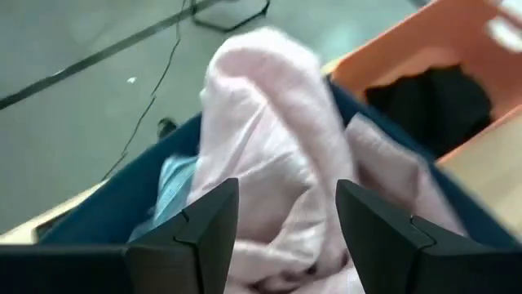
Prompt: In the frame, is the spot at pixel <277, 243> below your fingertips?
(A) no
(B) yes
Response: (B) yes

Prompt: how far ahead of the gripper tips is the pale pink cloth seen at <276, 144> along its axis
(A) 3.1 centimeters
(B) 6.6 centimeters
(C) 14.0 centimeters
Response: (B) 6.6 centimeters

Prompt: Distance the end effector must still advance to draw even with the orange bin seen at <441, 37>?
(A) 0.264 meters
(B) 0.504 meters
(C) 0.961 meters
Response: (A) 0.264 meters

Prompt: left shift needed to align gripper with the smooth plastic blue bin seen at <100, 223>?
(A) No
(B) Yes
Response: (B) Yes

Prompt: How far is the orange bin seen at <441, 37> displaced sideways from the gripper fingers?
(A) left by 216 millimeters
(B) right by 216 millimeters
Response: (B) right by 216 millimeters

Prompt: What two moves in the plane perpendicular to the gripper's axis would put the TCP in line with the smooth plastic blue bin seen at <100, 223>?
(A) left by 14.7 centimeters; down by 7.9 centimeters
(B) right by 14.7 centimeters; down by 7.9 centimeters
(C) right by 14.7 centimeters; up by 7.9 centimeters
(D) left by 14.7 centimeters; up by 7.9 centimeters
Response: (A) left by 14.7 centimeters; down by 7.9 centimeters

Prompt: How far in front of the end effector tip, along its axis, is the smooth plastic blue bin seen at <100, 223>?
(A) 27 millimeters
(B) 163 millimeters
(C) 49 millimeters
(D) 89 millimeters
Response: (D) 89 millimeters

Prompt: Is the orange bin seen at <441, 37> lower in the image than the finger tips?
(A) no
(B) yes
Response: (A) no

